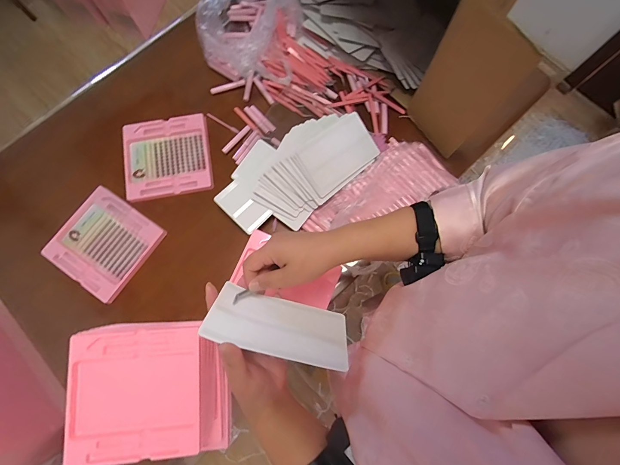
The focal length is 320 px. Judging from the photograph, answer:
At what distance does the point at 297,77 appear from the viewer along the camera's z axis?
0.78 meters

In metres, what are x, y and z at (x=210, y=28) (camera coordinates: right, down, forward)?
(-0.210, -0.428, 0.669)

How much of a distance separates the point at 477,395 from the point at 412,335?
9.5 centimetres

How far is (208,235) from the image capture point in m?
0.72

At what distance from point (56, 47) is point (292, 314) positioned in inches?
93.08

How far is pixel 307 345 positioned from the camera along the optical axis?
0.38 metres

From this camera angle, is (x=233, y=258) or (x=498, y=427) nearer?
(x=498, y=427)

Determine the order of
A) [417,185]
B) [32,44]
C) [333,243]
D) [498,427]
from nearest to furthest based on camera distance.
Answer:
[498,427]
[333,243]
[417,185]
[32,44]

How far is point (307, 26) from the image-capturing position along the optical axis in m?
0.77

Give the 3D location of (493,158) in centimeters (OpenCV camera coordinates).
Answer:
(91.7, -36.8, 159.2)

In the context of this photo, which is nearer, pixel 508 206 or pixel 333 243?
pixel 508 206

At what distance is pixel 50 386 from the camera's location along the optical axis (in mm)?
649

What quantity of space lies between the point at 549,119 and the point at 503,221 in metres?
1.77

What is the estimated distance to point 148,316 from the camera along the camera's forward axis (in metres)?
0.67

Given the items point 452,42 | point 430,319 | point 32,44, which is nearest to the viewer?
point 430,319

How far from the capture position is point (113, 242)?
2.373 feet

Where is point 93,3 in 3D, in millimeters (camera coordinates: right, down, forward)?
(-1127, -1195, 1665)

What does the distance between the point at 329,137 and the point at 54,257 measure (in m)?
0.65

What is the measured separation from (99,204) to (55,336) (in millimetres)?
288

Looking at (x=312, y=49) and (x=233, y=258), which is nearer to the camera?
(x=233, y=258)

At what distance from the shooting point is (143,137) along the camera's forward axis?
2.484 ft

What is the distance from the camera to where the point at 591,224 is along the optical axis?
22.5cm

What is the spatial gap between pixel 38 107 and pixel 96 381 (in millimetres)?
1950
